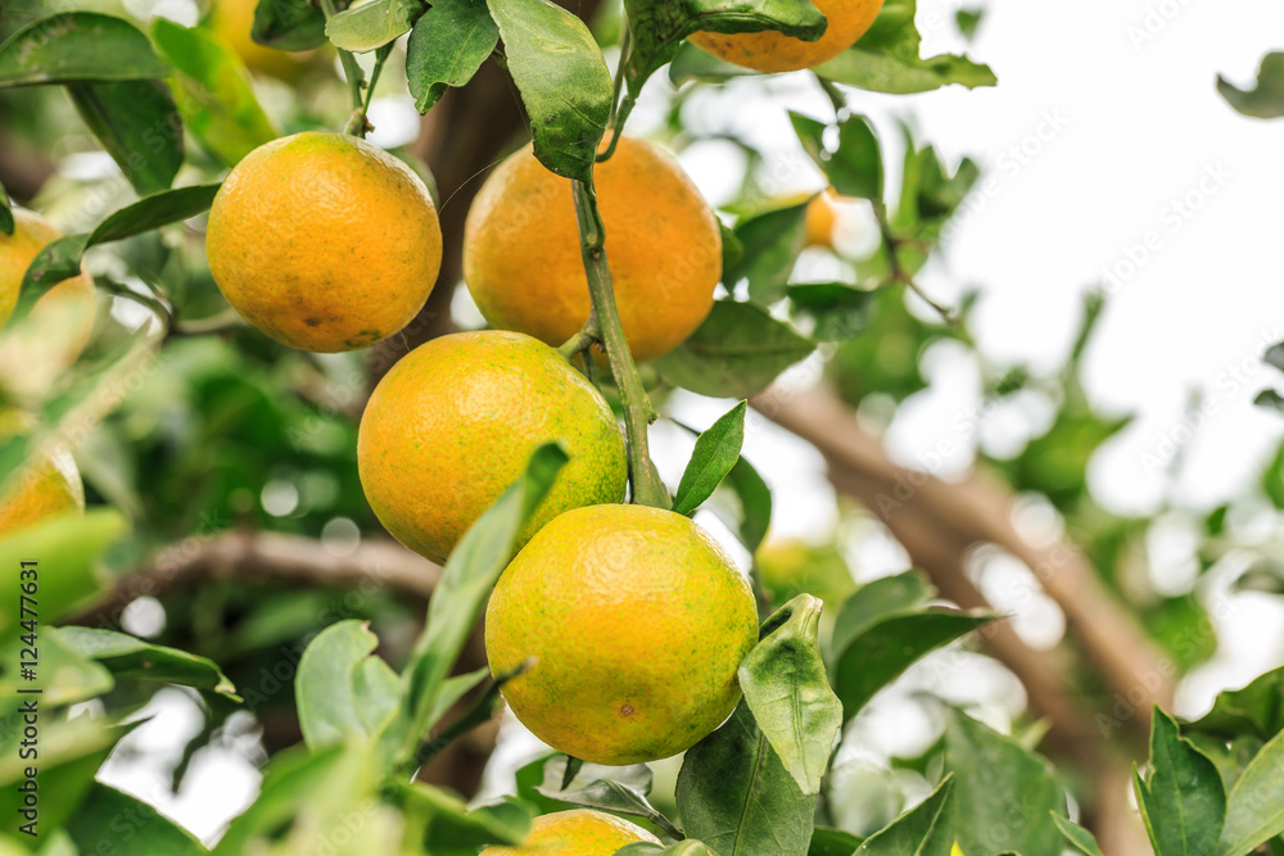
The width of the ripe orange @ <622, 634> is 0.066 meters.
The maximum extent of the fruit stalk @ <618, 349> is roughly 0.093 meters.
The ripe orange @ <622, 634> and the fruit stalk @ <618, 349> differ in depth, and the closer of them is the ripe orange.
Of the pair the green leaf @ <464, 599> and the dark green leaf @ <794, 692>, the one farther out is the dark green leaf.
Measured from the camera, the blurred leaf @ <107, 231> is 0.462 meters away.
